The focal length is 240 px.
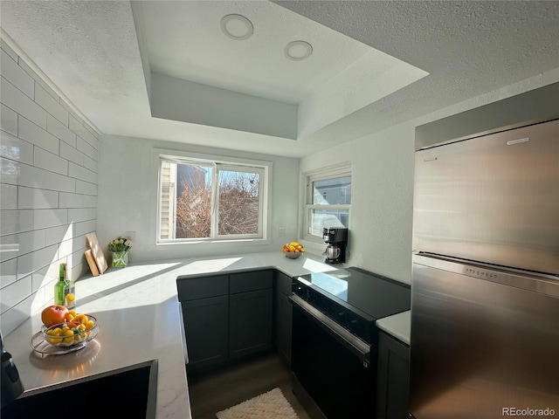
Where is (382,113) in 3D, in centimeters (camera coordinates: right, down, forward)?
(67, -63, 156)

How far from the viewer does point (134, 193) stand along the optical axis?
2.24 meters

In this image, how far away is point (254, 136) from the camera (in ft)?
6.90

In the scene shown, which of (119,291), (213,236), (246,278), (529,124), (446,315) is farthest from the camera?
(213,236)

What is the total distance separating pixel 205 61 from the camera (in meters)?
1.54

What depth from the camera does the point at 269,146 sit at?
7.99ft

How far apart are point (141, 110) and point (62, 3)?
868 millimetres

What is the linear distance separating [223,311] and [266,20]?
2.00m

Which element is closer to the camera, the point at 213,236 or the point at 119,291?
the point at 119,291

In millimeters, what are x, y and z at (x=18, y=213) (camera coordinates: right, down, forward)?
(-1116, 17, 1018)

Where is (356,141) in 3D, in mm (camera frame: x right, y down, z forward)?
(698, -611, 2146)

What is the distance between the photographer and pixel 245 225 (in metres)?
2.86

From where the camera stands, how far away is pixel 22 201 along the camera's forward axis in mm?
1043

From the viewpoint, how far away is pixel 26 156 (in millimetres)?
1068

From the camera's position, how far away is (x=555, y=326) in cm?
62

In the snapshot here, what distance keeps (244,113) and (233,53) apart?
535 millimetres

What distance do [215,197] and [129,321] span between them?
1.66 m

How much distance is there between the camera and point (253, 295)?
2.11m

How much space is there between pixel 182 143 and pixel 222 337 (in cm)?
187

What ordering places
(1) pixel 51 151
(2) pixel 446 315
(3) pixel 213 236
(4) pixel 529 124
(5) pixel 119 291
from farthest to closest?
(3) pixel 213 236, (5) pixel 119 291, (1) pixel 51 151, (2) pixel 446 315, (4) pixel 529 124

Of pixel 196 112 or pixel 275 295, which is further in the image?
pixel 275 295

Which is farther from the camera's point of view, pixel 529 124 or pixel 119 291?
pixel 119 291

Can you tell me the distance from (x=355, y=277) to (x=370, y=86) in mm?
1336
